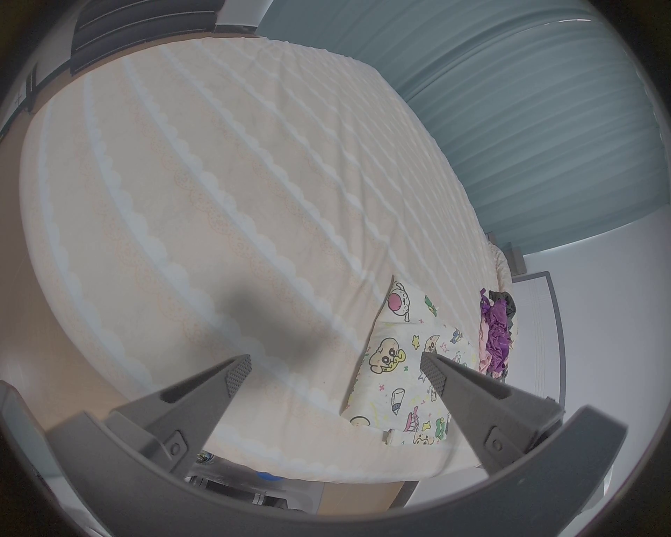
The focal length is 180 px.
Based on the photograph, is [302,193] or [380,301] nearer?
[302,193]

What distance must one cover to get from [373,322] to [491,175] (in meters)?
1.596

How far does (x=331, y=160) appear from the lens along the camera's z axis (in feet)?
0.841

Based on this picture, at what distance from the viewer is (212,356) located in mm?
120

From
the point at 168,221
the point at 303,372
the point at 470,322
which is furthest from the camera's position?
the point at 470,322

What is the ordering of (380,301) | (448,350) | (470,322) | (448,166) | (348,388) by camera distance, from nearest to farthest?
(348,388) < (380,301) < (448,350) < (470,322) < (448,166)

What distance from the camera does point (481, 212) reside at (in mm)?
1247

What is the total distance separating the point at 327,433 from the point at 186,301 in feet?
0.633

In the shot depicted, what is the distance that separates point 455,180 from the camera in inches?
34.61

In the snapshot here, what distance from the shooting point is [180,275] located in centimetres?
11.9

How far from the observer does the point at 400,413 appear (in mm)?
184

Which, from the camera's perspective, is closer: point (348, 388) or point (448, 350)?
point (348, 388)

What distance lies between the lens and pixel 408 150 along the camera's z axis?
0.493 metres

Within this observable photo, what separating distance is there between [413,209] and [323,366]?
0.373m

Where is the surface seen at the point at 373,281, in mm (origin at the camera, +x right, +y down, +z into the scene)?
(54, 18, 248)

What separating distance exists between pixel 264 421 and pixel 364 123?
22.07 inches

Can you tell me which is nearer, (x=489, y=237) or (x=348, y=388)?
(x=348, y=388)

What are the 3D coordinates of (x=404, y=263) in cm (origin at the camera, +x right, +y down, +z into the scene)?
(12.4, -1.0, 30.8)

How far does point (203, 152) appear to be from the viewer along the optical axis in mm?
145

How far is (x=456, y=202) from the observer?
28.00 inches

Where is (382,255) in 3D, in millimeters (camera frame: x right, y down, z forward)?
(74, -20, 273)

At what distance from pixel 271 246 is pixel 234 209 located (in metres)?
0.051

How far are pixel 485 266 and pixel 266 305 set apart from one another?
112.4 centimetres
